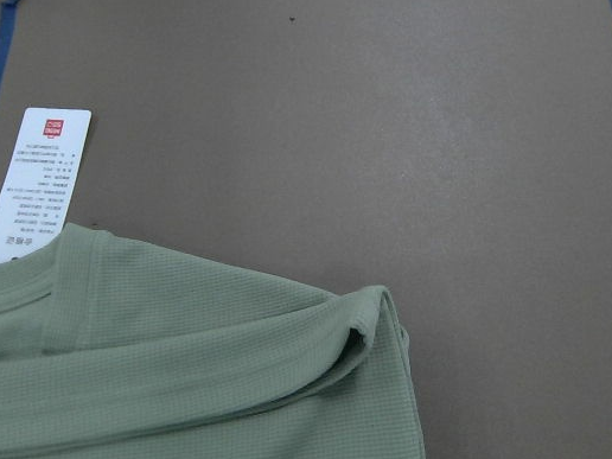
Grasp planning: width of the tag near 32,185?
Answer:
0.041 m
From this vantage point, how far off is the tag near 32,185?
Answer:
0.311 m
